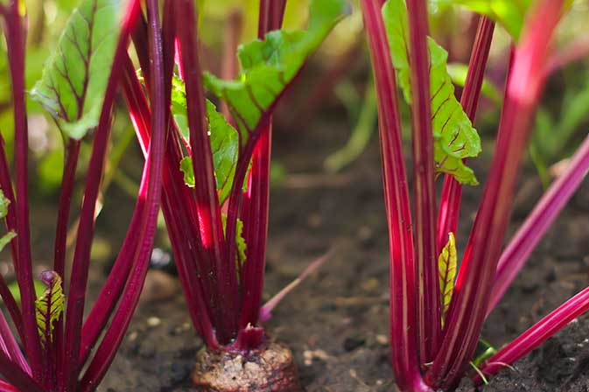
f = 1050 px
How broad is the green leaf at (x=216, y=140)? Tell me briefly. -> I'd estimate 34 millimeters.
From where this photo was taken, how far away is the green leaf at (x=216, y=140)? Tell me briefly. -> The camera is 555 millimeters from the green leaf at (x=216, y=140).
The pink stalk at (x=172, y=186) width? Tell me briefly. -> That'd be about 10 millimeters.
How far off is the pink stalk at (x=172, y=186) from the green leaf at (x=216, y=140)? Tell me briefly. -> approx 34 millimeters
